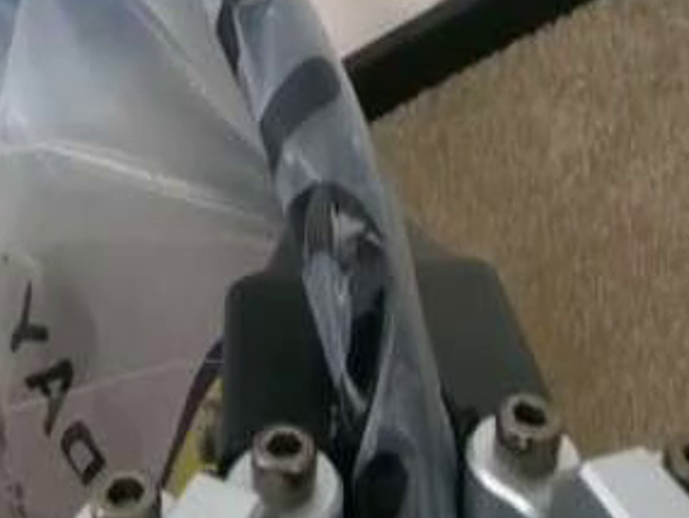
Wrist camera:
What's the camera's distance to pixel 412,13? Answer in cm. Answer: 50.7 cm
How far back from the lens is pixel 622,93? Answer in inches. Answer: 19.1 in
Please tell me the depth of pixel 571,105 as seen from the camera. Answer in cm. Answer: 50.0 cm
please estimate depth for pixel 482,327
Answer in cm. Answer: 11.1 cm
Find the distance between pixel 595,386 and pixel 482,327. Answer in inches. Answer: 14.3 in
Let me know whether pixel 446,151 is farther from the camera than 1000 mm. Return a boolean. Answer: false
